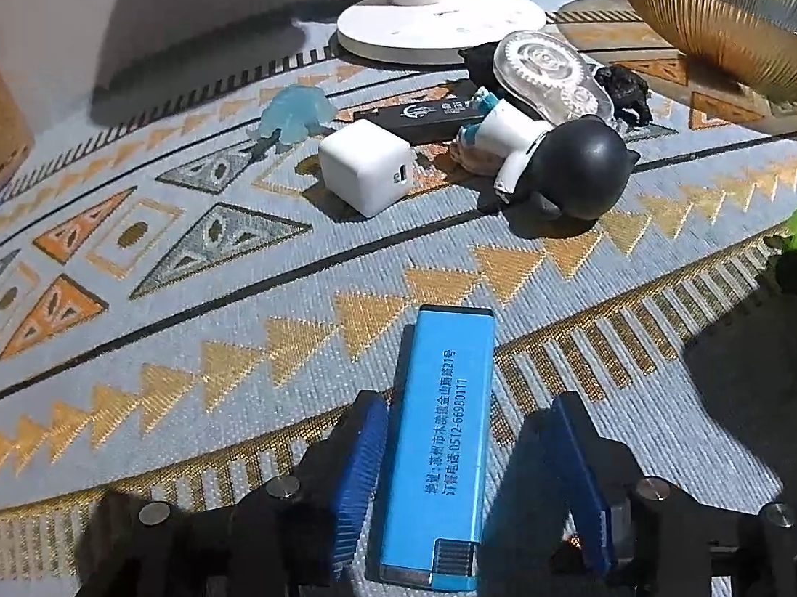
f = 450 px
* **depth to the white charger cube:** 15.6 cm
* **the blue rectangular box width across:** 2.4 cm
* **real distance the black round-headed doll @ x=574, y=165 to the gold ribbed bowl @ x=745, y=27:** 17.9 cm
